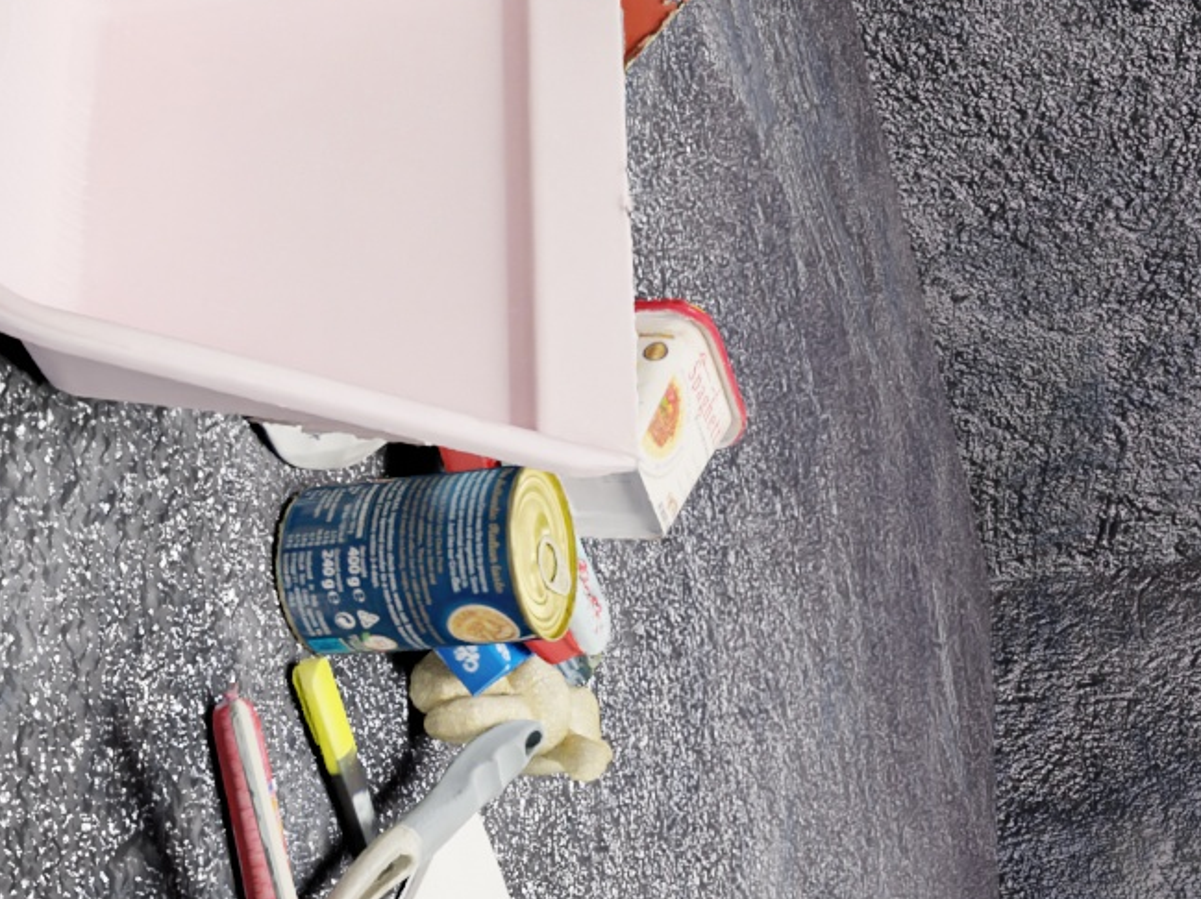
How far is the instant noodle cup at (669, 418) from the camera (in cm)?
103.8
